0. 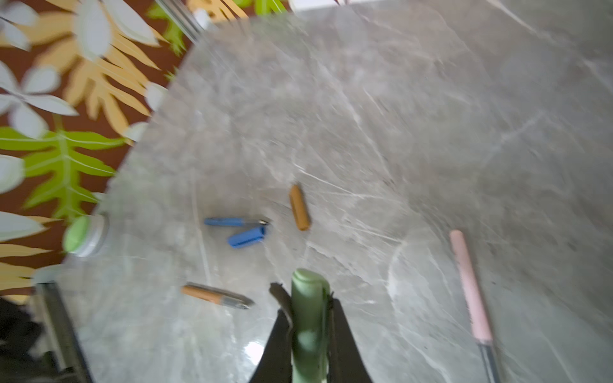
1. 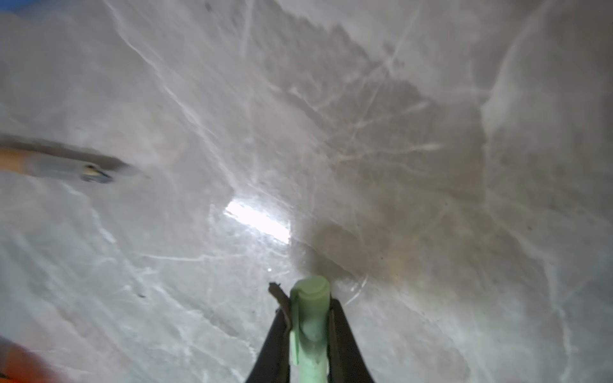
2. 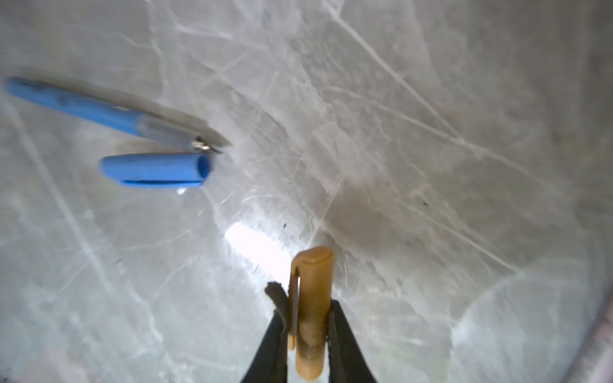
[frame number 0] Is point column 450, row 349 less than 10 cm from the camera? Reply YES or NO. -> NO
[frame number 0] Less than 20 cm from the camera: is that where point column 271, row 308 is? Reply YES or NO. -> NO
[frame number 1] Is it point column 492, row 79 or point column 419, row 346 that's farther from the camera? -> point column 419, row 346
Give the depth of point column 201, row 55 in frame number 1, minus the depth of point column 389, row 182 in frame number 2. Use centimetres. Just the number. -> -2.0
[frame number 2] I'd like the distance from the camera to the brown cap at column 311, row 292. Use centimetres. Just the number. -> 8.2
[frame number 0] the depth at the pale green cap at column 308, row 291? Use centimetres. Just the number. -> 8.4
